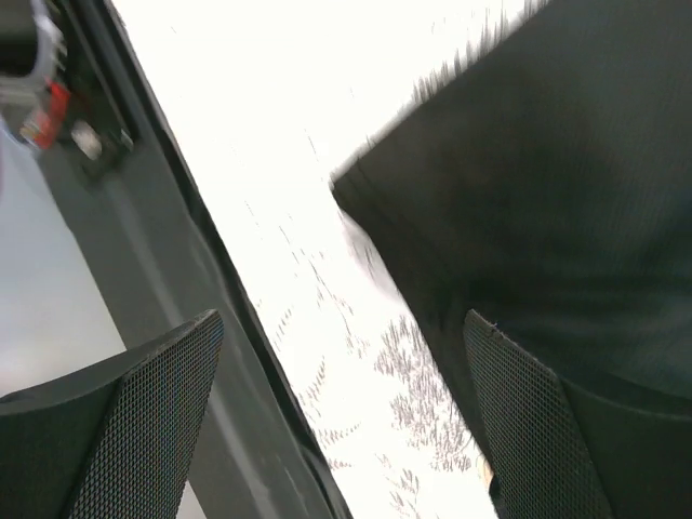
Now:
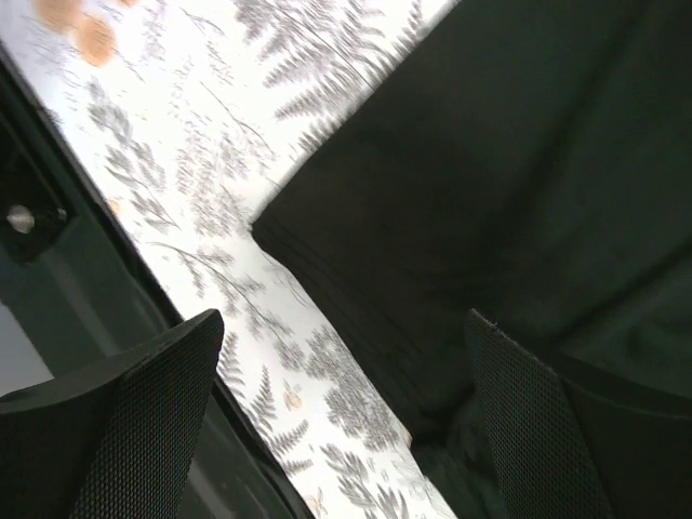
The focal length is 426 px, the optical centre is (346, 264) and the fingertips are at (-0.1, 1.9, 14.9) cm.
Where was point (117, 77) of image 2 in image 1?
out of view
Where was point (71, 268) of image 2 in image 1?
[134, 202]
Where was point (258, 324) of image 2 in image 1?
[321, 297]
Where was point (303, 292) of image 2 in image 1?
[381, 266]
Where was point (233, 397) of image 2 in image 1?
[283, 374]
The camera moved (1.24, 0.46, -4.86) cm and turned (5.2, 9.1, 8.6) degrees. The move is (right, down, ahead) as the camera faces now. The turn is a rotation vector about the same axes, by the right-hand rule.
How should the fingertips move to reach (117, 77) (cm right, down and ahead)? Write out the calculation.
In image 1: out of view, so can't triangulate
Depth ~ 26.3 cm
Right of the camera ~ -14.3 cm
Down from the camera ~ -11.7 cm
From the fingertips = (right, down, depth) - fingertips = (-14.3, -11.7, 26.3) - (-0.1, 1.9, 14.9) = (-14.2, -13.6, 11.4) cm
Would closing now pinch that exact spot? no
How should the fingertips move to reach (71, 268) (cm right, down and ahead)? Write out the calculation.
In image 1: (134, 202)
Lens distortion: small
With the camera's turn undone = (134, 202) rotated by (-5.2, -9.1, -8.6) degrees = (38, 277)
Shift in x = 38 - 71 = -33 px
Pixels from centre = 38 - 346 = -308 px
Depth = (focal length * move right - pixels from centre * move ahead) / shift = (426 * 1.24 - (-308) * (-4.86)) / (-33) = (528.24 - 1496.88) / (-33) = -968.64 / (-33) = 29.4 cm
Right of the camera ~ -19.1 cm
Down from the camera ~ 0.3 cm
From the fingertips = (right, down, depth) - fingertips = (-19.1, 0.3, 29.4) - (-0.1, 1.9, 14.9) = (-19.0, -1.6, 14.5) cm
Would closing now pinch that exact spot? no
